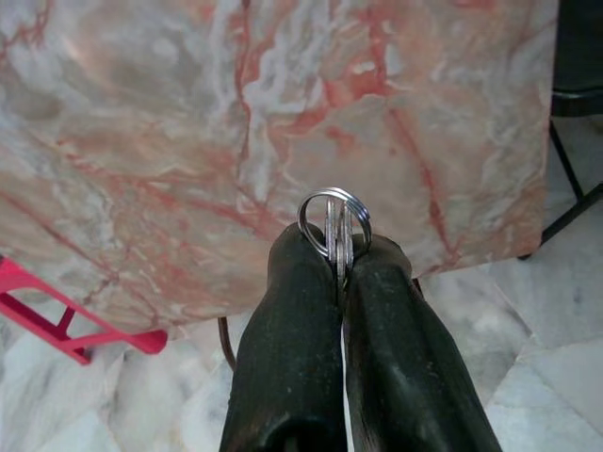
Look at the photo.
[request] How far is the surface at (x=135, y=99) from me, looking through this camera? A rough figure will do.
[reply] 431 mm
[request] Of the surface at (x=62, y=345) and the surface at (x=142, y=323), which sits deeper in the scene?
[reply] The surface at (x=62, y=345)
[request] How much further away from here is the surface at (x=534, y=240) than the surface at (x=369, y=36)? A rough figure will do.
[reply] 211 mm
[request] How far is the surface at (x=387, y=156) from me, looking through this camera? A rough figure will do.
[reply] 473 mm
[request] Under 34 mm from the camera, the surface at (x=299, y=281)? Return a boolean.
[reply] False
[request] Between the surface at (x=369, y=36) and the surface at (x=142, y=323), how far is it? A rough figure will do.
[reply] 726 mm
